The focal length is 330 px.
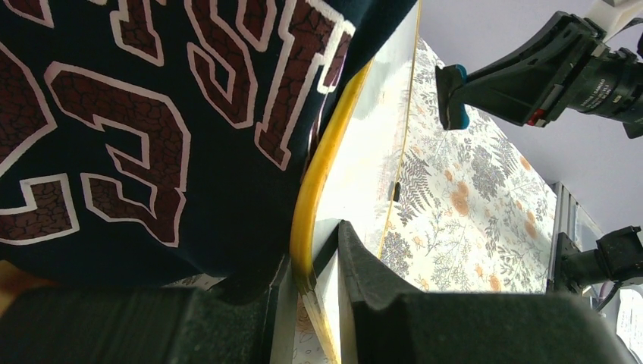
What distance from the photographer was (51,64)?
0.360 ft

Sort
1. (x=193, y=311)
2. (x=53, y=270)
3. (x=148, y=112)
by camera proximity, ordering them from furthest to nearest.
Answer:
(x=53, y=270) > (x=148, y=112) > (x=193, y=311)

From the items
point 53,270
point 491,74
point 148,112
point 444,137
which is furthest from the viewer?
point 444,137

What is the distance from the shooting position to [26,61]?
4.30 inches

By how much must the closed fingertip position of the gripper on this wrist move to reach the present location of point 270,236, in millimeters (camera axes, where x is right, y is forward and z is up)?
(-22, 4, -5)

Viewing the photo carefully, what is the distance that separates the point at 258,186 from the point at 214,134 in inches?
1.07

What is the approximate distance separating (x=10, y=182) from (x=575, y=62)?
1.388 ft

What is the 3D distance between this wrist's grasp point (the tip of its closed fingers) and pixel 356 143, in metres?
0.044

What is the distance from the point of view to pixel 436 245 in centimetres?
48.9

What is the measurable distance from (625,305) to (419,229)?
2.099 ft

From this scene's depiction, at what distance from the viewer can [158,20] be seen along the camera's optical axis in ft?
0.315

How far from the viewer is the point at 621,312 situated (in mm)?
710

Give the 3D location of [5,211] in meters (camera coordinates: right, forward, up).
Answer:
(-0.150, 0.152, -0.013)

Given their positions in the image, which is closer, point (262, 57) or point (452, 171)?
point (262, 57)

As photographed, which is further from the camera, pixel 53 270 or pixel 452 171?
pixel 452 171

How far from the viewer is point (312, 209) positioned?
99 mm

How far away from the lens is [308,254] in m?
0.103

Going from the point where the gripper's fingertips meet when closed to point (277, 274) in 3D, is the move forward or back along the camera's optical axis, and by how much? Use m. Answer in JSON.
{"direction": "back", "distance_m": 0.065}

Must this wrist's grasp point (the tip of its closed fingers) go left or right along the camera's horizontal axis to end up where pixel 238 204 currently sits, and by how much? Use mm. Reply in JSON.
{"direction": "left", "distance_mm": 37}

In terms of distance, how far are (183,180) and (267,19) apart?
91 mm

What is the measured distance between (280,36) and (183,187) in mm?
95

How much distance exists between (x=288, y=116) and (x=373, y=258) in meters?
0.051

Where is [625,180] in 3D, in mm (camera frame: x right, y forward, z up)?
(746, 797, 10)

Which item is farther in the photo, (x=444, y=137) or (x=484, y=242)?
(x=444, y=137)

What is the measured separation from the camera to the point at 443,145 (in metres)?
0.637

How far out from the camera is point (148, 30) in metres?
0.100

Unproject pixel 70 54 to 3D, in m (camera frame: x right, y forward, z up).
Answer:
(-0.083, 0.106, 0.042)
